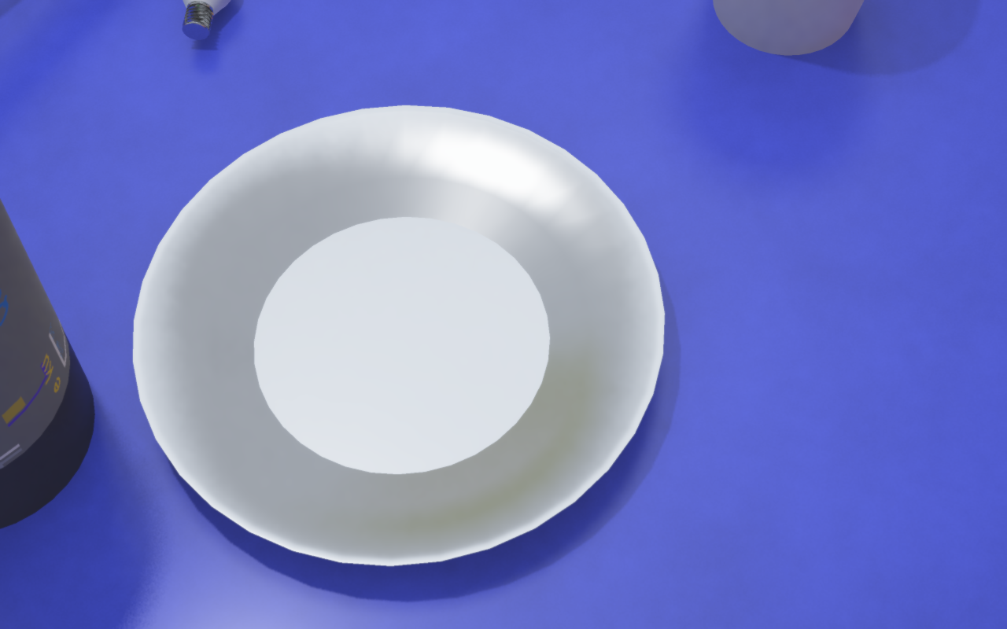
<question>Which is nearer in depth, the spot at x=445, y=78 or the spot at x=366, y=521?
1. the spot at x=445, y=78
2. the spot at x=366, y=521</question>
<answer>2</answer>
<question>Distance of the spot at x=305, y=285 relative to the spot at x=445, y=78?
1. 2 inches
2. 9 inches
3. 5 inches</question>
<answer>3</answer>
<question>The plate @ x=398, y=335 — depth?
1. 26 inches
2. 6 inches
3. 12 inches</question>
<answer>1</answer>
